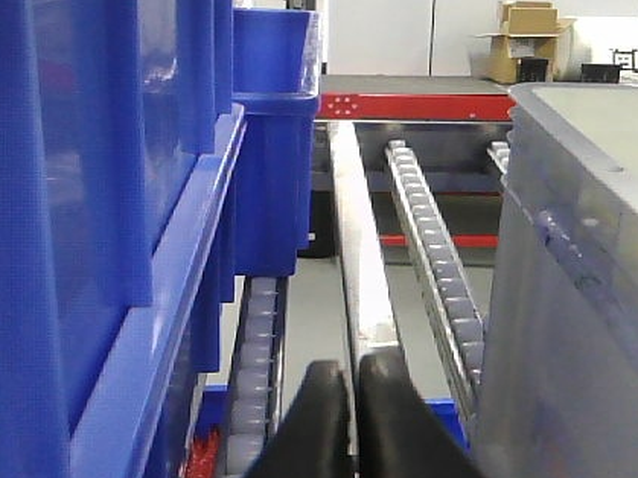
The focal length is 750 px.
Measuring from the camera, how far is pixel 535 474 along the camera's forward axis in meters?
0.338

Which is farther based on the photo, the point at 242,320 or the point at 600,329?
the point at 242,320

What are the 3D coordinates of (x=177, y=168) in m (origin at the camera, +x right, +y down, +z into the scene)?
(-0.072, -0.036, 0.388)

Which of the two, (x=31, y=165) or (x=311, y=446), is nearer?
(x=311, y=446)

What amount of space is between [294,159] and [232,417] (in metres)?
0.207

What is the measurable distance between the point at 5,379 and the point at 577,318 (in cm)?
20.1

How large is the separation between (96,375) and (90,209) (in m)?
0.053

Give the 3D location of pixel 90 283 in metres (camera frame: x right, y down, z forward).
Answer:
(-0.072, 0.014, 0.241)

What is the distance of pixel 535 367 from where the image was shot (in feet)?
1.096

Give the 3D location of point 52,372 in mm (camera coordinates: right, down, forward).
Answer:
(-62, 31, 180)

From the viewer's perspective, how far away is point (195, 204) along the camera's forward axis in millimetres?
380

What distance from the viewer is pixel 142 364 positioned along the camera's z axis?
9.71 inches

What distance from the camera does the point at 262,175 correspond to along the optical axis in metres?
0.603

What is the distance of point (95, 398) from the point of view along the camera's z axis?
22.8cm

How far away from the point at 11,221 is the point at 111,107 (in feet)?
0.312

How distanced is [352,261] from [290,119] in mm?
159

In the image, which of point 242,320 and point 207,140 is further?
point 242,320

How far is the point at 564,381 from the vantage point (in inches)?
11.77

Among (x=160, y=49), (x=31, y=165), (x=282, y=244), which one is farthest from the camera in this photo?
(x=282, y=244)

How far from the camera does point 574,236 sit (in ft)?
0.925

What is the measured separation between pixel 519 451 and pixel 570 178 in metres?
0.145

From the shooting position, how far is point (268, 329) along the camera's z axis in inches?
24.11

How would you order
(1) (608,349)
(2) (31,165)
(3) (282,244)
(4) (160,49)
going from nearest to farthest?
(2) (31,165), (1) (608,349), (4) (160,49), (3) (282,244)
